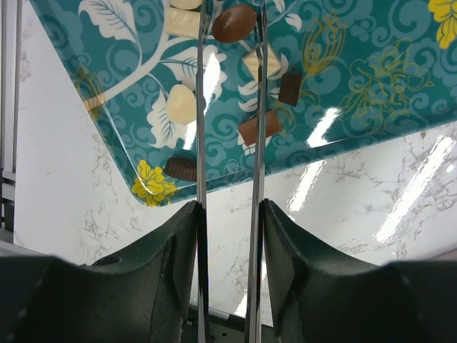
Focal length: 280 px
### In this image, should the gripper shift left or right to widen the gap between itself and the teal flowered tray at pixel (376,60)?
left

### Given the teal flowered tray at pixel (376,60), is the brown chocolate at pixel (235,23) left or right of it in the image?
left

